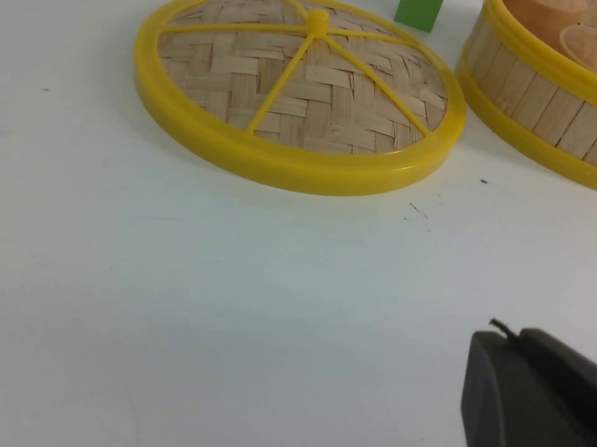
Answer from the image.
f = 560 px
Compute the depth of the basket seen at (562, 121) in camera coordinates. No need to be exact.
37 centimetres

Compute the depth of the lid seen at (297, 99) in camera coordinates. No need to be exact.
33 centimetres

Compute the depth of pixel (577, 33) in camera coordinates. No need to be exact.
37 centimetres

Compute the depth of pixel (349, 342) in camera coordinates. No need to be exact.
25 centimetres

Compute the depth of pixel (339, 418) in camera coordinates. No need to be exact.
22 centimetres

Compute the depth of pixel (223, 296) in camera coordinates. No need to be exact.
25 centimetres

